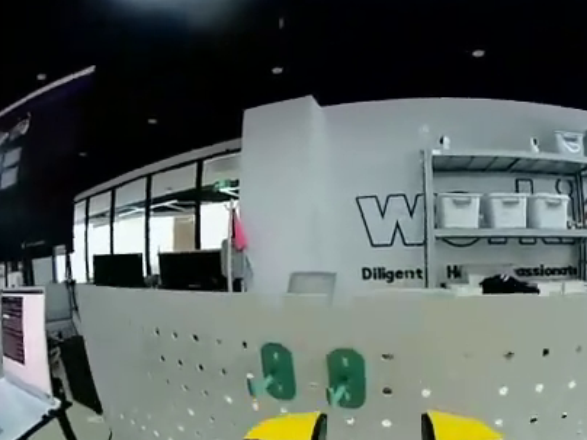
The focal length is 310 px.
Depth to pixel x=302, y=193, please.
273.5 cm.
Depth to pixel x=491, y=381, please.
13.7 cm.
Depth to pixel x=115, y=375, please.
29.3 cm.
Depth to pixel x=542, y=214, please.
157.8 cm.
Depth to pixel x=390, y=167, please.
253.6 cm.
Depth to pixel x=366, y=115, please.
267.8 cm.
